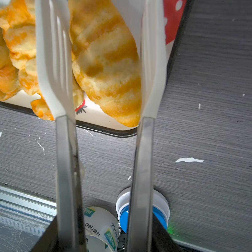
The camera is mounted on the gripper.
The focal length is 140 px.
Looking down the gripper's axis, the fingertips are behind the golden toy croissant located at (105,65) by 2.7 in.
